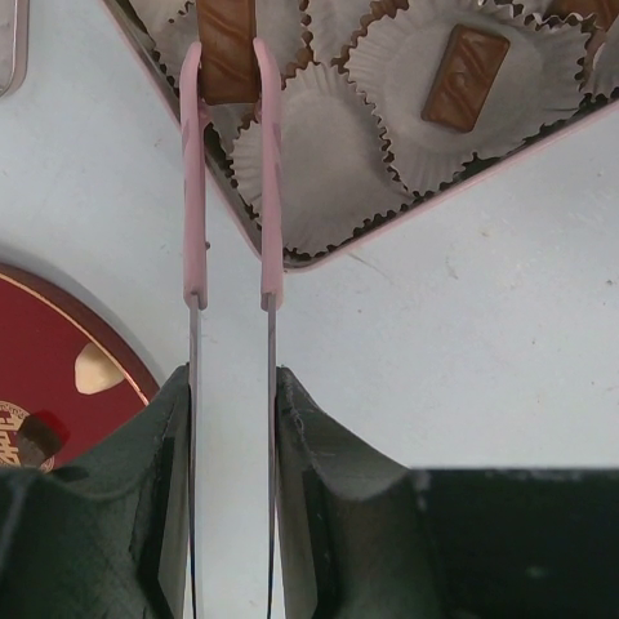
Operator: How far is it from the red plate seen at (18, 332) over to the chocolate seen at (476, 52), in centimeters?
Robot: around 29.3 cm
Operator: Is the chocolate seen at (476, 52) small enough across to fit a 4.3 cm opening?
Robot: yes
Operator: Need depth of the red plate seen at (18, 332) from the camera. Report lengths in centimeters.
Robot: around 32.7 cm
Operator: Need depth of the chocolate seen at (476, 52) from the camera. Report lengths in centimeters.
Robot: around 18.0 cm
